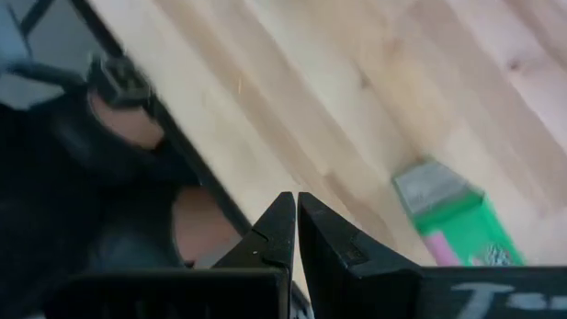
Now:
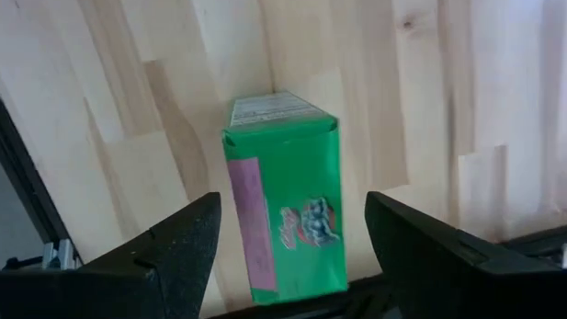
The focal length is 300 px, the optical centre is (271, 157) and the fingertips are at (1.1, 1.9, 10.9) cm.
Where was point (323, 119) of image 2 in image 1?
[474, 198]
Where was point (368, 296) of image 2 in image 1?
out of view
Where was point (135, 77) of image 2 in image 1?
[321, 187]
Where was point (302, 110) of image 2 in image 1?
[455, 187]
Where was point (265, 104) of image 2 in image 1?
[423, 183]
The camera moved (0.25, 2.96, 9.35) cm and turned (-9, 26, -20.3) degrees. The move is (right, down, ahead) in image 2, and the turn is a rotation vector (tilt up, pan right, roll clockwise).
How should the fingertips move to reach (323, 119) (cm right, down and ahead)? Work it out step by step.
In image 1: (474, 198)
Lens distortion: small
With the camera's turn undone = (474, 198) rotated by (9, -26, 20.3) degrees = (300, 183)
Shift in y = 183 − 119 = 64 px
Pixels from centre = 183 − 157 = 26 px
Depth = (focal length × move down − pixels from centre × move ahead) ÷ shift = (300 × 2.96 − 26 × 9.35) ÷ 64 = (888 − 243.1) ÷ 64 = 644.9 ÷ 64 = 10.1 cm
Right of the camera = (x − centre x) × depth ÷ focal length = (323 − 271) × 10.1 ÷ 300 = 1.8 cm
Down from the camera = (y − centre y) × depth ÷ focal length = (119 − 157) × 10.1 ÷ 300 = -1.3 cm
Offset = (right, down, depth) − fingertips = (1.8, -1.3, 10.1) − (1.1, 1.9, 10.9) = (0.7, -3.2, -0.8) cm
Would the fingertips close on that exact spot? no
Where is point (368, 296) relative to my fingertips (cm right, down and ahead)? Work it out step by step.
In image 1: out of view, so can't triangulate
Depth by eye ≈ 26.3 cm
Right of the camera = (x − centre x) × depth ÷ focal length = (368 − 271) × 26.3 ÷ 300 = 8.5 cm
Down from the camera = (y − centre y) × depth ÷ focal length = (296 − 157) × 26.3 ÷ 300 = 12.2 cm
Offset = (right, down, depth) − fingertips = (8.5, 12.2, 26.3) − (1.1, 1.9, 10.9) = (7.4, 10.3, 15.4) cm
Would the fingertips close on that exact spot? no
